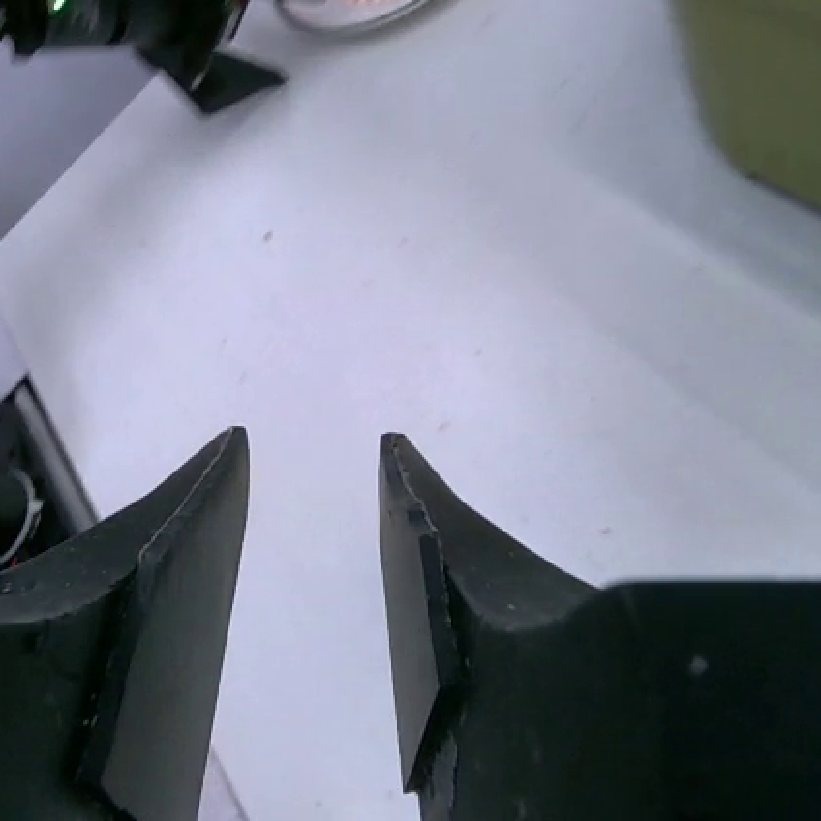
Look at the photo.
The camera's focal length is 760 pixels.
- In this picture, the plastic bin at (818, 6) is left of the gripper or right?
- Right
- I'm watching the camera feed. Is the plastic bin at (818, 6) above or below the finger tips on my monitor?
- Above
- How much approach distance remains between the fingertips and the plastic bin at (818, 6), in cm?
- Around 14 centimeters
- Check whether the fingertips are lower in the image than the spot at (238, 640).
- No
